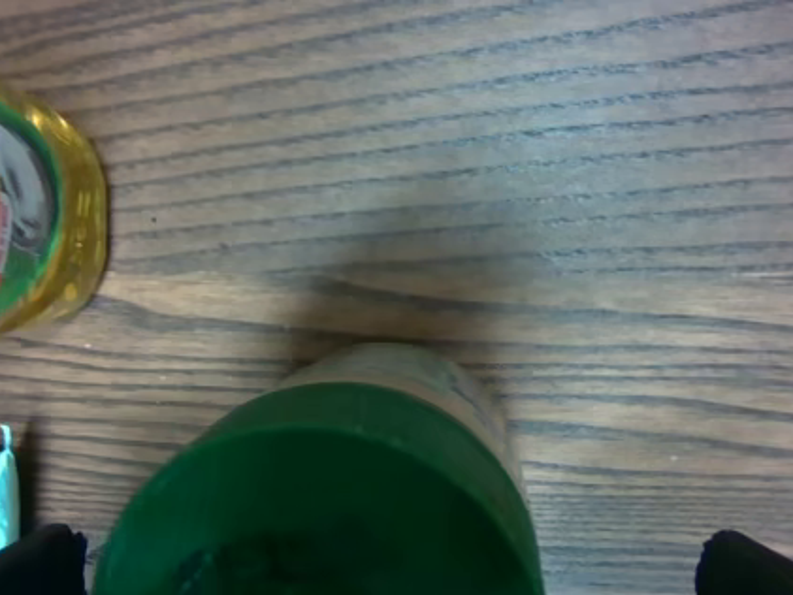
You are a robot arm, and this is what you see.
the green-lidded jar @ (323, 548) L-R distance from jaws:
1.1 centimetres left
the green-lidded jar @ (323, 548) z distance from camera:
8.2 centimetres
